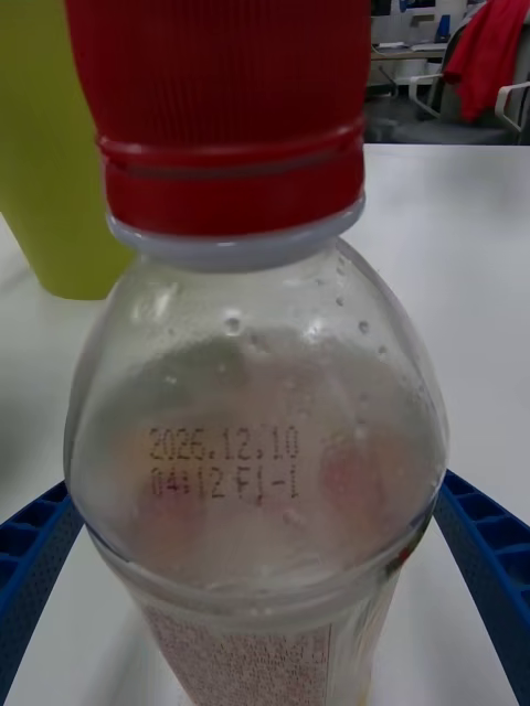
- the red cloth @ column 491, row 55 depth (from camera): 227.6 cm
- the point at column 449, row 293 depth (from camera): 36.3 cm
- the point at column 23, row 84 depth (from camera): 27.9 cm
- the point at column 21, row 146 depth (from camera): 30.6 cm
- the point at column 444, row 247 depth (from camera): 42.6 cm
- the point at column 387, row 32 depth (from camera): 374.7 cm
